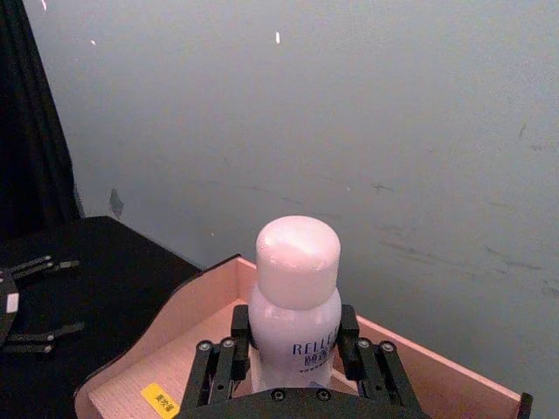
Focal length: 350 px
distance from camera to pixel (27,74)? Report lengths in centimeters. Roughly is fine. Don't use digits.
seventy-seven centimetres
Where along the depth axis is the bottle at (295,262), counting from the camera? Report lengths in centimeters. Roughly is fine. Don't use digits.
twelve centimetres
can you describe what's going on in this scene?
a black gripper is holding a white bottle upright over a light-coloured wooden tray or box. the tray has a yellow sticker in it and sits beside a black surface, with another black gripper-like part off to the left. behind it all is a scuffed grey wall, with dark fabric at the left edge.
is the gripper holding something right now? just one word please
yes
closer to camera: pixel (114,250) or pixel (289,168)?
pixel (289,168)
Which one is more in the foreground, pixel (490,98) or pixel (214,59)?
pixel (490,98)
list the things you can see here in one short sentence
there's a white bottle, black gripper fingers, a wooden tray with a yellow sticker, a black surface, some dark fabric and a grey wall.
